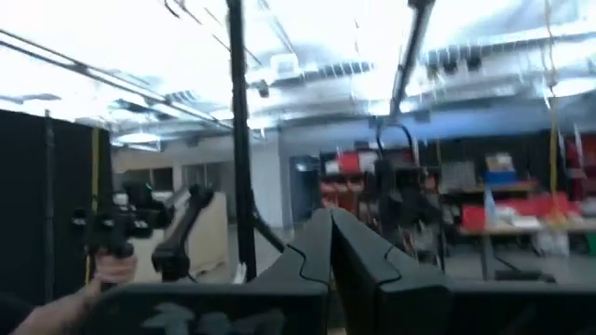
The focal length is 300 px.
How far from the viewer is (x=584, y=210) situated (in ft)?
7.165

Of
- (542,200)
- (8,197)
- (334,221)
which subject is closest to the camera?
(334,221)

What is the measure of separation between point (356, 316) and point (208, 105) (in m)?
5.038

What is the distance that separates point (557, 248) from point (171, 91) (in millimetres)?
5675

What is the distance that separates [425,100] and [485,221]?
2737mm

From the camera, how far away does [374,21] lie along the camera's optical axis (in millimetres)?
3187

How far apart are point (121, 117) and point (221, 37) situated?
2.508 metres

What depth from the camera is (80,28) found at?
10.238ft

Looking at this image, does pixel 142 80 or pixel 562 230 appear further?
pixel 142 80

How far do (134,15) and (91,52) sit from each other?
0.930 metres

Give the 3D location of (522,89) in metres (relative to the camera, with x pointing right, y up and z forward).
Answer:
(3.148, 1.113, 4.182)

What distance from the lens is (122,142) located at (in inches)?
185.89

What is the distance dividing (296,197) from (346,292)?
471.3 centimetres

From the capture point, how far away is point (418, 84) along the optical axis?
421.8cm

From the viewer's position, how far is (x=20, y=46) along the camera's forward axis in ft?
10.631

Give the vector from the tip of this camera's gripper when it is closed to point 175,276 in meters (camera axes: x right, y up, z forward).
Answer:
(-0.351, -0.279, 0.709)

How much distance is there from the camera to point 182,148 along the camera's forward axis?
484.0 cm

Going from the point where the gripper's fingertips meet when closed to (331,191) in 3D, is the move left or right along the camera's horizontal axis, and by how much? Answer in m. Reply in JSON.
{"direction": "right", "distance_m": 0.265}

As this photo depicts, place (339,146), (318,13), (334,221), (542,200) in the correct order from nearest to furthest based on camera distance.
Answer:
(334,221), (542,200), (318,13), (339,146)

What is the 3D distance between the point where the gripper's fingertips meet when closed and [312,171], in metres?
4.669

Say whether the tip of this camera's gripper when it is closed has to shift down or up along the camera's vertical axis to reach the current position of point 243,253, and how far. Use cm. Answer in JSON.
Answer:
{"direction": "down", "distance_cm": 20.0}

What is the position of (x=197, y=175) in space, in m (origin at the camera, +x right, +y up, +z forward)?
(-1.626, -0.108, 4.789)

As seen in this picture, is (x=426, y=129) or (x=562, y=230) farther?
(x=426, y=129)

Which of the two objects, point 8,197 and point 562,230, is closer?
point 8,197

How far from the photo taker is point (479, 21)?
3.296 metres

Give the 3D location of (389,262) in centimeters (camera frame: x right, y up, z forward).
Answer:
(2.0, -2.0, 6.5)

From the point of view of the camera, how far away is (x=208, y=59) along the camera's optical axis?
12.060 ft
